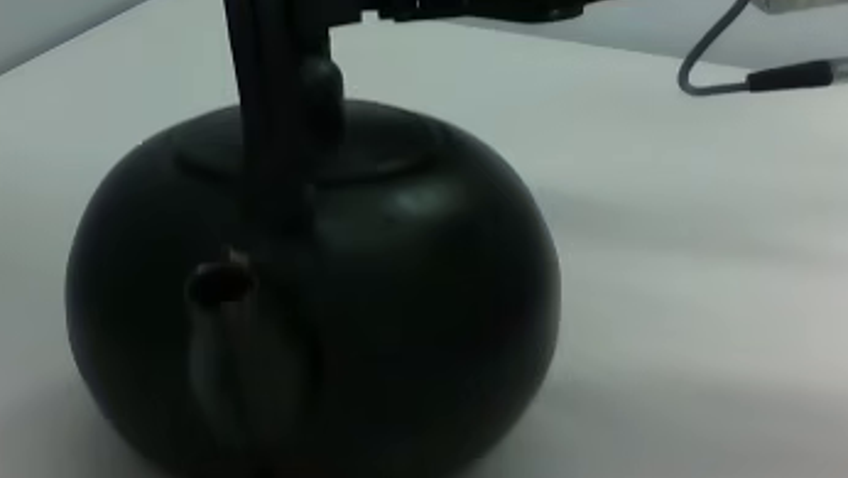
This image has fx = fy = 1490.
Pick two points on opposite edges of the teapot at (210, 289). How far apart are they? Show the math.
True size ~ 12.0 cm
Edges: (88, 390), (424, 115)
Size in the image = sqrt((424 - 88)**2 + (390 - 115)**2) = 434 px
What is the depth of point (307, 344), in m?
0.362
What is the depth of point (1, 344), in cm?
48.0
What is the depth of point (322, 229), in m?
0.375
